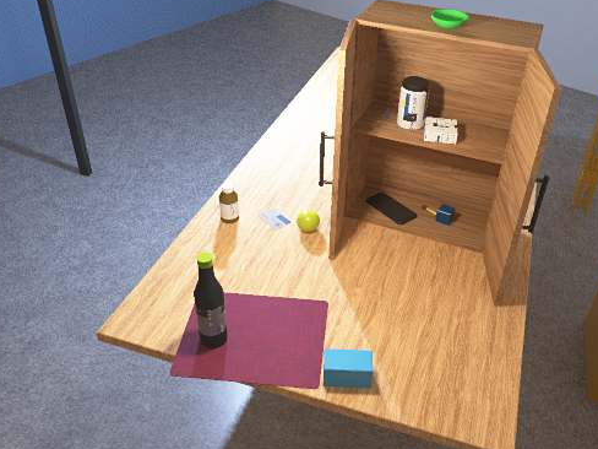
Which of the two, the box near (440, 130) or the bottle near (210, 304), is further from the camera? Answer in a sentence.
Measured from the camera, the farther of the box near (440, 130) and the bottle near (210, 304) is the box.
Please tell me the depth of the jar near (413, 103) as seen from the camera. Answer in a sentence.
The estimated depth of the jar near (413, 103) from the camera is 1.45 meters.
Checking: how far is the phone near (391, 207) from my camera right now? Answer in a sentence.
The photo places the phone near (391, 207) at a depth of 1.68 meters.
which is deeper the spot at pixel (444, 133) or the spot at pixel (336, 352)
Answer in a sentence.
Of the two, the spot at pixel (444, 133) and the spot at pixel (336, 352), the farther is the spot at pixel (444, 133).
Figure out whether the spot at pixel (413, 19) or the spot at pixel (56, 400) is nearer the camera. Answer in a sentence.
Between the spot at pixel (413, 19) and the spot at pixel (56, 400), the nearer to the camera turns out to be the spot at pixel (413, 19).
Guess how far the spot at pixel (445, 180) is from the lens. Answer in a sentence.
The spot at pixel (445, 180) lies at roughly 1.67 meters from the camera.
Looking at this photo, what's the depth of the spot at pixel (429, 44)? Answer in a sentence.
The z-distance from the camera to the spot at pixel (429, 44) is 1.47 meters.
